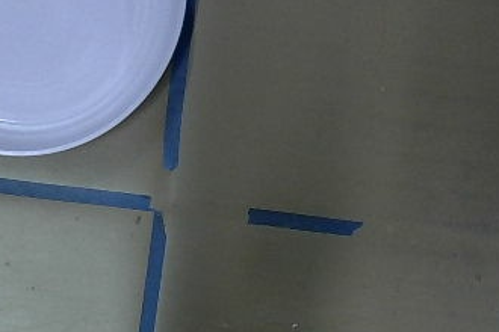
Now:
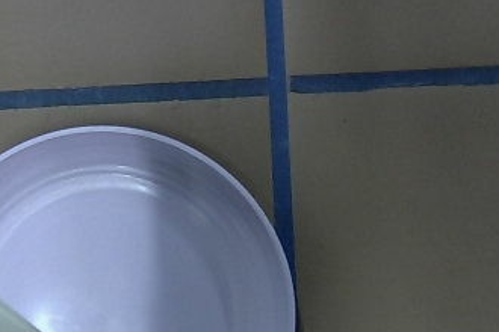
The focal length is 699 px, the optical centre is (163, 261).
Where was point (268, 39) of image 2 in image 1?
out of view
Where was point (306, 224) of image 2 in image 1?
out of view
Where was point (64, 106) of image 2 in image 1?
out of view
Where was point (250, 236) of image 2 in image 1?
out of view
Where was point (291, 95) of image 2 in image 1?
out of view
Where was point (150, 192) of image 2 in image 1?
out of view
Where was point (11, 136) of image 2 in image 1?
out of view
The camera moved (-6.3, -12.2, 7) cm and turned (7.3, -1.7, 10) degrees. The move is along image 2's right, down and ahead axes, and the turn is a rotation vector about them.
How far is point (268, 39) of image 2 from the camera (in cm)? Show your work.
In image 1: out of view, so can't triangulate
Depth by eye ≈ 38.2 cm
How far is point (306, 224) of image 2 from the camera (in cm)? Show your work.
In image 1: out of view, so can't triangulate
Depth by eye ≈ 38.3 cm
